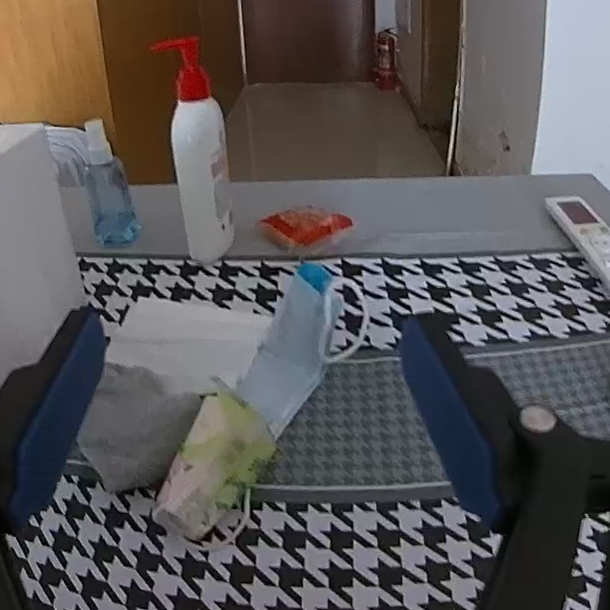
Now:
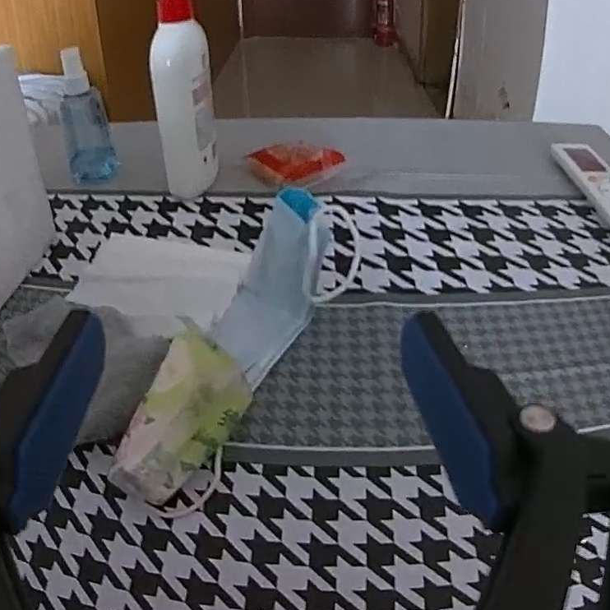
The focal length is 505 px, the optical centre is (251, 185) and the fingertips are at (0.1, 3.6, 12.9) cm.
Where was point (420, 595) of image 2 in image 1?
out of view
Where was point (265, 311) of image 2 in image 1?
[283, 368]
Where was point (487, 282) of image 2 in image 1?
[484, 335]
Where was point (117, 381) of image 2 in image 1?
[156, 435]
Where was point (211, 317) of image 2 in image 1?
[236, 376]
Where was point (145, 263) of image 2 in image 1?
[172, 326]
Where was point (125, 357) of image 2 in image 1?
[162, 413]
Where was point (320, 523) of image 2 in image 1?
[337, 551]
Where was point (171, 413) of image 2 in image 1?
[207, 461]
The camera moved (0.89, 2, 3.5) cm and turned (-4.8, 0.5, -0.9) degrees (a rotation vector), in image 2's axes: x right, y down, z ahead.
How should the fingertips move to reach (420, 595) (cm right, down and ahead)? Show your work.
In image 1: out of view, so can't triangulate
Estimated depth ≈ 14.8 cm
Right of the camera ≈ 7.0 cm
Down from the camera ≈ 16.9 cm
From the fingertips = (right, down, depth) - fingertips = (7.0, 16.9, 14.8) - (0.1, 3.6, 12.9) = (6.9, 13.3, 1.9) cm
Would closing now pinch that exact spot? no
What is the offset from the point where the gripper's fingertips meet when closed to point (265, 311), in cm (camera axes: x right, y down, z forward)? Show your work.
In image 1: (283, 368)
Lens distortion: too large to triangulate
Estimated depth ≈ 29.8 cm
Right of the camera ≈ 0.8 cm
Down from the camera ≈ 7.6 cm
From the fingertips = (right, down, depth) - fingertips = (0.8, 7.6, 29.8) - (0.1, 3.6, 12.9) = (0.7, 4.0, 16.9) cm
Would closing now pinch that exact spot? no
